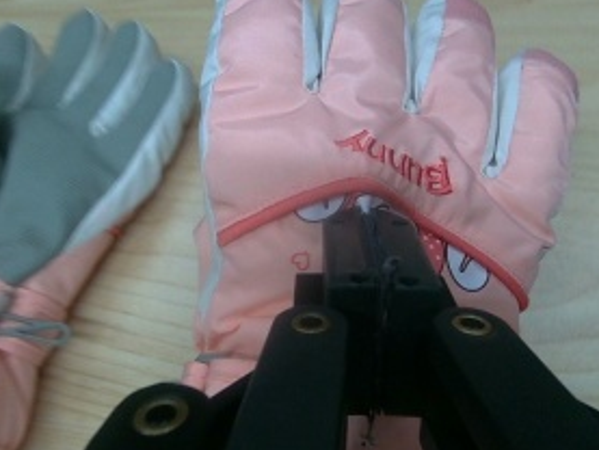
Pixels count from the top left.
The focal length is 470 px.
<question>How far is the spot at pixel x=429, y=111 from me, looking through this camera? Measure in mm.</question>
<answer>Looks like 129 millimetres.</answer>
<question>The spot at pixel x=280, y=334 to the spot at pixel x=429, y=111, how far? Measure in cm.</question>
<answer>Roughly 8.6 centimetres in a straight line.</answer>
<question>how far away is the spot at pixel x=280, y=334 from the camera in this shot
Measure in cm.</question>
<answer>Around 6.9 centimetres.</answer>
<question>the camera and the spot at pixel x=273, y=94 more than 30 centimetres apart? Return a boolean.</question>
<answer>false</answer>
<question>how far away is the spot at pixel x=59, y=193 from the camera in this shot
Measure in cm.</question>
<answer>19.1 centimetres.</answer>
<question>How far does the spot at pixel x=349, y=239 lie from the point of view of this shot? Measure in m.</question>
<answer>About 0.093 metres.</answer>
